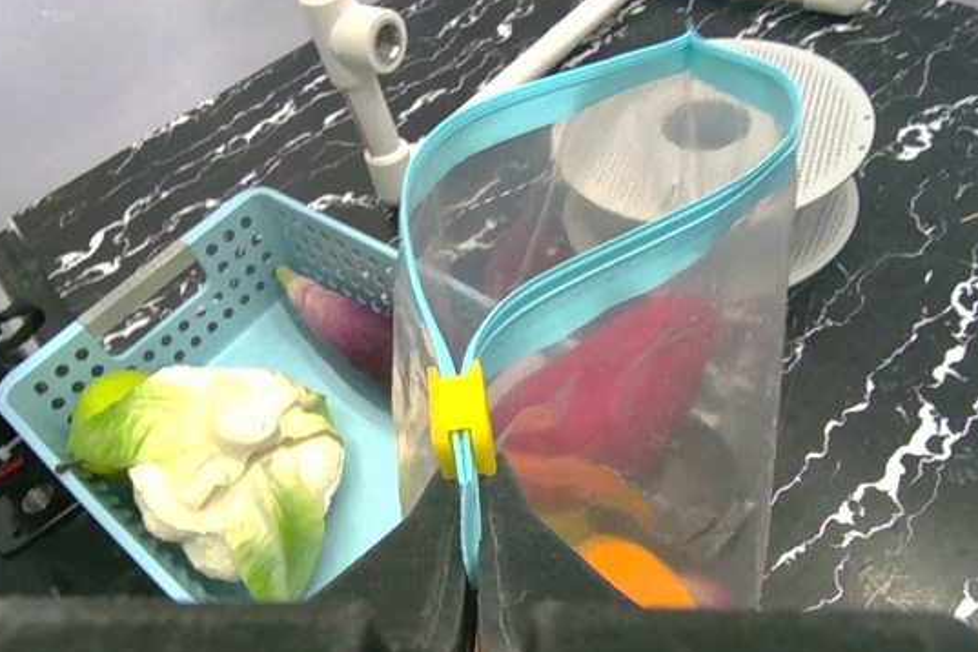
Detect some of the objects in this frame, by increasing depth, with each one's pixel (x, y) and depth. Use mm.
- white cauliflower: [241, 468]; 388 mm
- red vegetable: [365, 336]; 478 mm
- white round plate: [840, 121]; 480 mm
- white round plate: [822, 228]; 507 mm

